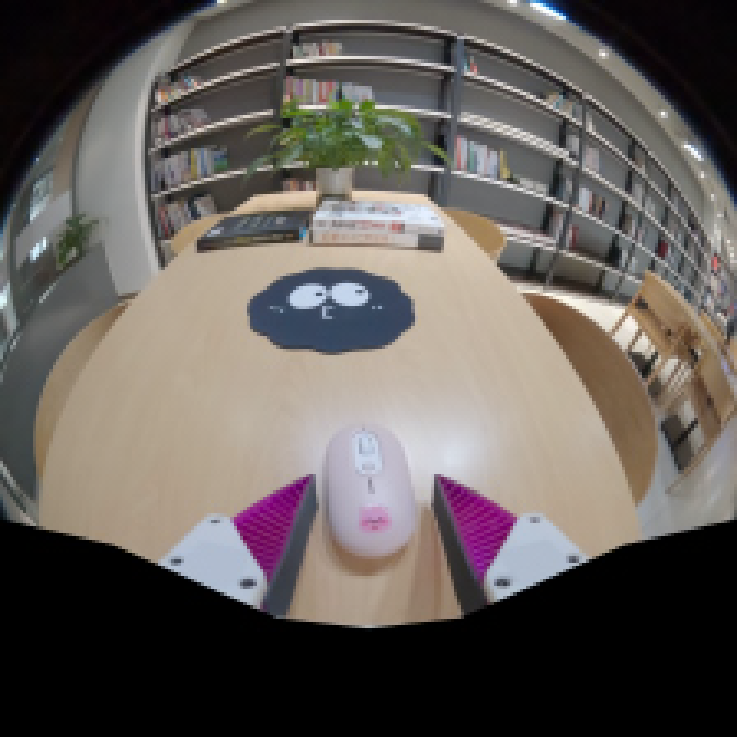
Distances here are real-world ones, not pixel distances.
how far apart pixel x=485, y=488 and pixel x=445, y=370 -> 13.4cm
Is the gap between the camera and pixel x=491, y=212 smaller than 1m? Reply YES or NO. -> NO
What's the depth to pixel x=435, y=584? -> 15.2cm
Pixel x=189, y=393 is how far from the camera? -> 25.6cm
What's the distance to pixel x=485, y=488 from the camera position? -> 20.6cm
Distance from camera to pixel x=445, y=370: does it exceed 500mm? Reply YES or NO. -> NO
